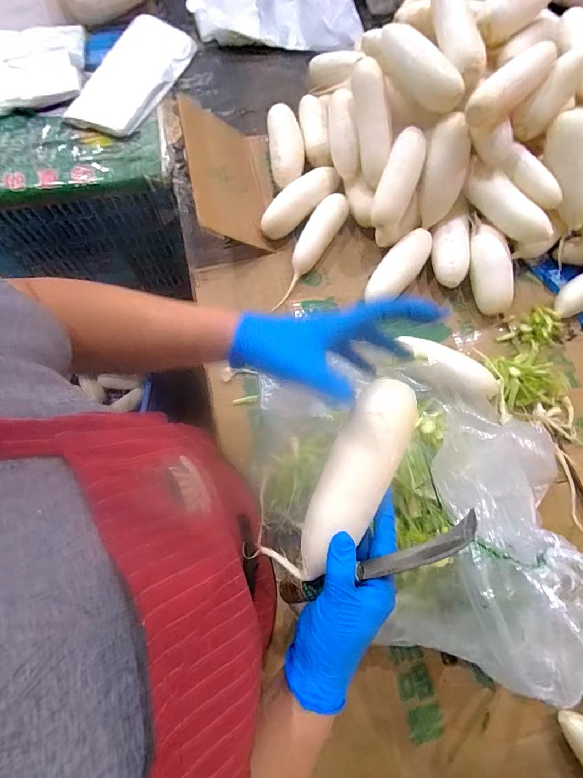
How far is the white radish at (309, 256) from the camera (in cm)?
65.0
